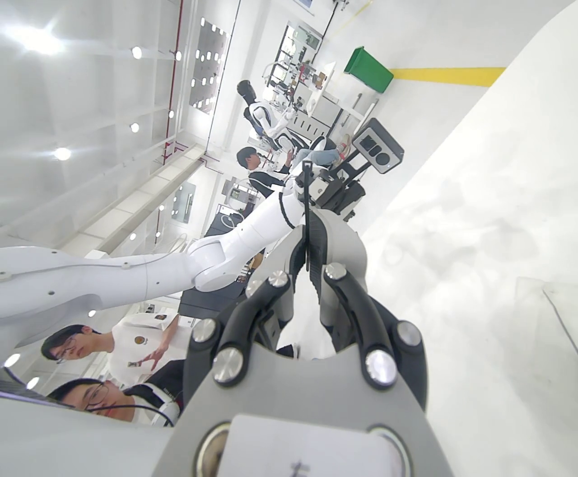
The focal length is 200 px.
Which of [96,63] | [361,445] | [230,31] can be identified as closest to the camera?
[361,445]

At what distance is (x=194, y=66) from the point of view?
525.7cm

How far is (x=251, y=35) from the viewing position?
4951 millimetres

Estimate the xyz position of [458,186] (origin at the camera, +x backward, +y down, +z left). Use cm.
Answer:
(-33.7, -6.1, -25.5)

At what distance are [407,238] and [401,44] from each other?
9.293ft

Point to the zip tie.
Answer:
[307, 191]

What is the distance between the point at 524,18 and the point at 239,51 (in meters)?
5.94

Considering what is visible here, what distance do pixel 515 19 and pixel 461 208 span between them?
1.64 meters

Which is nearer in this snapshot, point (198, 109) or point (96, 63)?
point (96, 63)

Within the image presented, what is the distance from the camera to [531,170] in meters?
0.26

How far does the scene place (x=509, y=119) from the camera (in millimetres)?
303

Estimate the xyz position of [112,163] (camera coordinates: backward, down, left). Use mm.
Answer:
(-4324, -1284, 4160)

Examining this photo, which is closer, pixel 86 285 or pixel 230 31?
pixel 86 285

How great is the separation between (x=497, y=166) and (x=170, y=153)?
743.2cm

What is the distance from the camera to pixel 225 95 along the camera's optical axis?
562.9 cm

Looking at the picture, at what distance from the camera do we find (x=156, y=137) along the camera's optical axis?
5.30 metres

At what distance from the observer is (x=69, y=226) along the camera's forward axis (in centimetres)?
388.4

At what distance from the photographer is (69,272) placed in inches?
12.66
